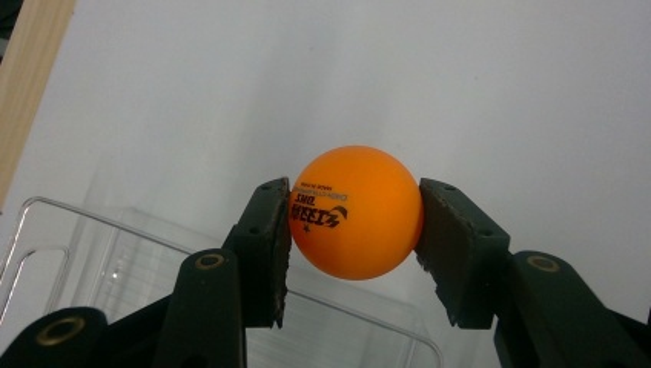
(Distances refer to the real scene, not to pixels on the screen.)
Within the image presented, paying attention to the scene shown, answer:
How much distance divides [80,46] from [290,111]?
0.223 m

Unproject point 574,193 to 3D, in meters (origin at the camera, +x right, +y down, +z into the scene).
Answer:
(0.165, 0.006, 0.219)

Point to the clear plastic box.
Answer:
(115, 253)

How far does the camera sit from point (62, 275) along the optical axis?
0.946ft

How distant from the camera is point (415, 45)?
0.250m

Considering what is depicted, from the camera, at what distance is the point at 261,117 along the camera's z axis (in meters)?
0.269

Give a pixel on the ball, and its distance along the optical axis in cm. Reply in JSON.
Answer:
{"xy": [353, 212], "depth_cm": 7.4}

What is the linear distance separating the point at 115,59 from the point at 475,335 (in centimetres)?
37.3

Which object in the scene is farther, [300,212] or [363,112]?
[363,112]

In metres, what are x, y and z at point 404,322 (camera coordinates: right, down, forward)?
(0.055, 0.096, 0.230)

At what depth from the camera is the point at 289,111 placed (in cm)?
26.4

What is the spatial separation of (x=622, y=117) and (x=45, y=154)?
466 mm

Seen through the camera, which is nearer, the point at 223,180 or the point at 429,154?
the point at 429,154

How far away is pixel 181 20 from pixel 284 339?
282 millimetres

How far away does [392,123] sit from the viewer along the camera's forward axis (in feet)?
0.812

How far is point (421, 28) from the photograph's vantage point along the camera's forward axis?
25.1cm

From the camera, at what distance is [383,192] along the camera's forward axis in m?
0.077

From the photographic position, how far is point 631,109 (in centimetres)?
21.7
